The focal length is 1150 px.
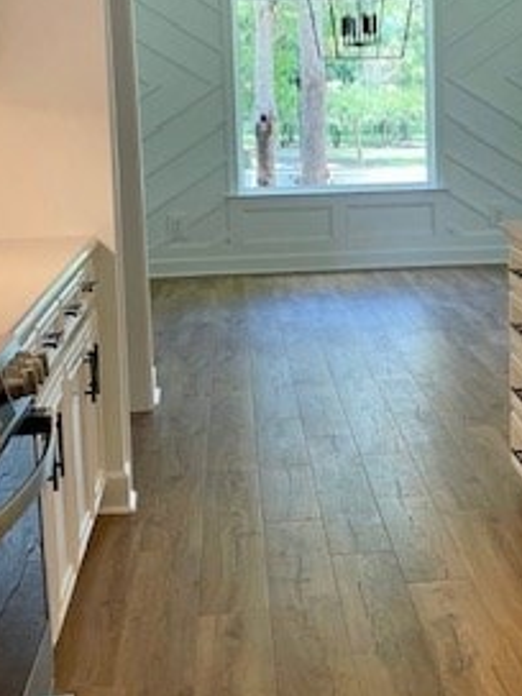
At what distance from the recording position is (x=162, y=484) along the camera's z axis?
14.1ft

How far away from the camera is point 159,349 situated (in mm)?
6535

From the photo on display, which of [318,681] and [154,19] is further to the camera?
[154,19]

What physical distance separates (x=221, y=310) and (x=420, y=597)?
4399 millimetres

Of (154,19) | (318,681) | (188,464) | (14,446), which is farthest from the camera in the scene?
(154,19)

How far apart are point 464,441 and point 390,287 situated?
3.59 m

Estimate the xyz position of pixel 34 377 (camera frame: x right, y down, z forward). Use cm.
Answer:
(-46, 6, 239)

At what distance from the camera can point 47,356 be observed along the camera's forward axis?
2780mm

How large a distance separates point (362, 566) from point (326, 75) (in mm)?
5980

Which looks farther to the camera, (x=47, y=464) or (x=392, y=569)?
(x=392, y=569)

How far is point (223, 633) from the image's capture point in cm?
315

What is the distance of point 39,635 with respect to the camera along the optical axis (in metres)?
2.34

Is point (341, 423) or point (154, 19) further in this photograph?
point (154, 19)

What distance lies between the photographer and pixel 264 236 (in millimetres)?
8858

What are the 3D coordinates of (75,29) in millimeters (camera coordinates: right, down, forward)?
(-576, -990, 3549)

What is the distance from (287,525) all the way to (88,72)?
5.21 ft

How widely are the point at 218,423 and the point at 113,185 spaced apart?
1.60 metres

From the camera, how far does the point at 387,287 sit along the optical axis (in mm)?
8087

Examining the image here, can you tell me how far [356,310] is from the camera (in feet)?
24.0

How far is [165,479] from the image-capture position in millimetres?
4354

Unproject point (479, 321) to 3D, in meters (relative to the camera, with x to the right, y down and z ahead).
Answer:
(1.30, -0.16, 6.80)

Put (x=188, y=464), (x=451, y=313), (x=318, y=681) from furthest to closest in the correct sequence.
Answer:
(x=451, y=313) → (x=188, y=464) → (x=318, y=681)

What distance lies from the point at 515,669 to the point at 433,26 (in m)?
6.61
